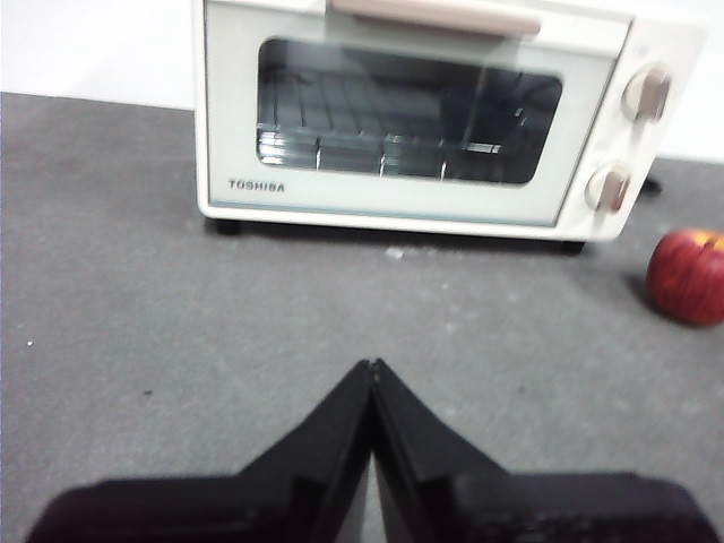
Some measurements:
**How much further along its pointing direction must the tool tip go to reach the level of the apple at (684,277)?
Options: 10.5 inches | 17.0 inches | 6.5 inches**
10.5 inches

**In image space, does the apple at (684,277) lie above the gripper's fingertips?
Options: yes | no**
yes

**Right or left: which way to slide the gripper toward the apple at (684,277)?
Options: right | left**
right

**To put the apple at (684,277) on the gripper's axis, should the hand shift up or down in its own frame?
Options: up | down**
down

